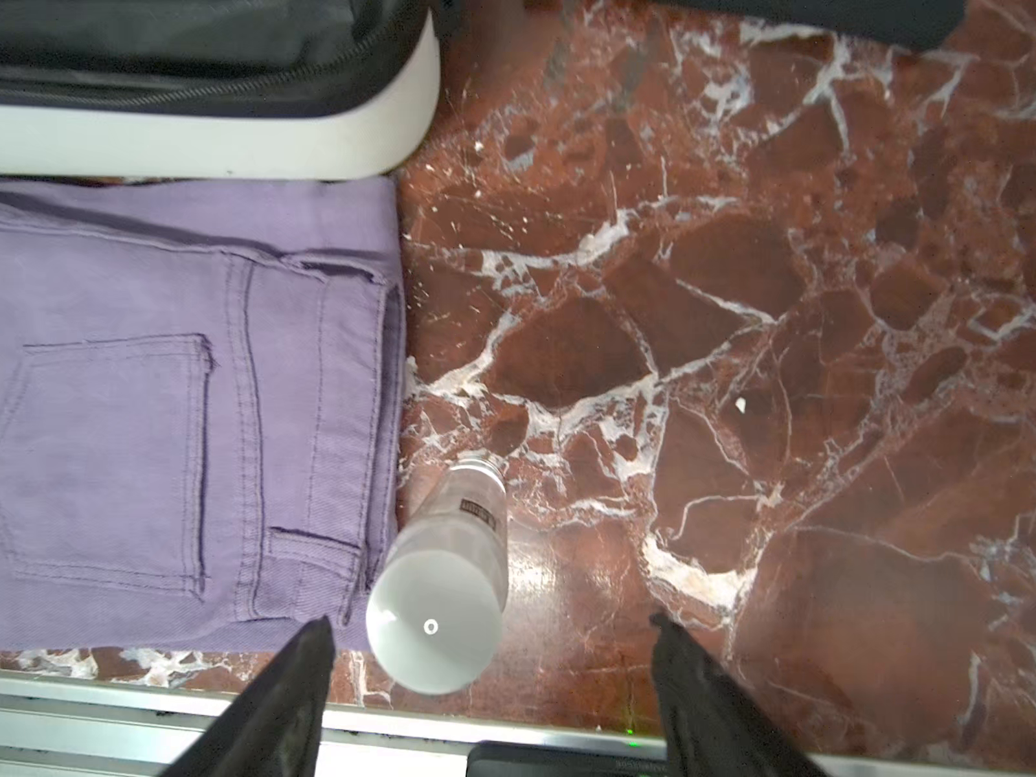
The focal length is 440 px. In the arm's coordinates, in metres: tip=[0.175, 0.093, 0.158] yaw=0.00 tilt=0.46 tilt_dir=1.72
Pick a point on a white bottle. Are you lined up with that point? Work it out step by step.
White bottle: pixel (439, 592)
Going straight down, the gripper lands at: (485, 601)
Gap right in the picture ≈ -0.011 m
Gap up in the picture ≈ 0.003 m
Picture right, in the arm's axes = (cos(yaw), sin(yaw)) = (cos(0.00), sin(0.00)) = (1.000, 0.000)
Picture up, in the arm's axes = (-sin(yaw), cos(yaw)) = (0.000, 1.000)
Move = gap right × picture right + gap up × picture up = -0.011 × (1.000, 0.000) + 0.003 × (0.000, 1.000) = (-0.011, 0.003) m
Target = tip + move = (0.175, 0.093) + (-0.011, 0.003) = (0.164, 0.096) m
Distance to move = √((-0.011)² + 0.003²) = 0.011 m
Lined up (within 0.02 m)? 0.011 < 0.02, so yes
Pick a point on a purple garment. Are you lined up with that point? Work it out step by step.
Purple garment: pixel (141, 349)
Going straight down, the gripper lands at: (485, 601)
Gap right in the picture ≈ -0.187 m
Gap up in the picture ≈ 0.070 m
Picture right, in the arm's axes = (cos(yaw), sin(yaw)) = (cos(0.00), sin(0.00)) = (1.000, 0.000)
Picture up, in the arm's axes = (-sin(yaw), cos(yaw)) = (0.000, 1.000)
Move = gap right × picture right + gap up × picture up = -0.187 × (1.000, 0.000) + 0.070 × (0.000, 1.000) = (-0.187, 0.070) m
Target = tip + move = (0.175, 0.093) + (-0.187, 0.070) = (-0.012, 0.163) m
Distance to move = √((-0.187)² + 0.070²) = 0.200 m
Lined up (within 0.02 m)? 0.200 ≥ 0.02, so no
